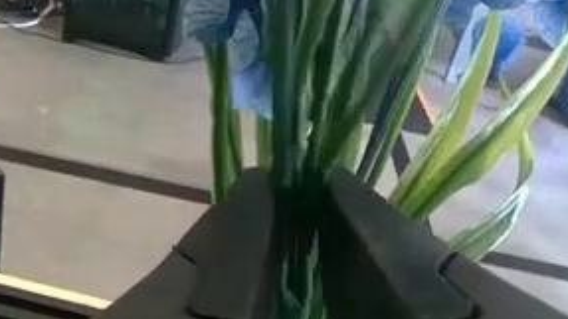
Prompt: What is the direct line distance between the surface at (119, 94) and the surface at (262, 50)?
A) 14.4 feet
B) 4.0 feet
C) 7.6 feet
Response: C

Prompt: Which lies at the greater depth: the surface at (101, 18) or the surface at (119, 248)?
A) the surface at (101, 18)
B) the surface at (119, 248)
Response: A

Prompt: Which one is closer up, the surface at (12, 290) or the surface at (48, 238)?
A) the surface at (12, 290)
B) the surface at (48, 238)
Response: A

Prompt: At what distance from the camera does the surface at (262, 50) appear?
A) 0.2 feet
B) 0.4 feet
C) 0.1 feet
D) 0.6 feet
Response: B

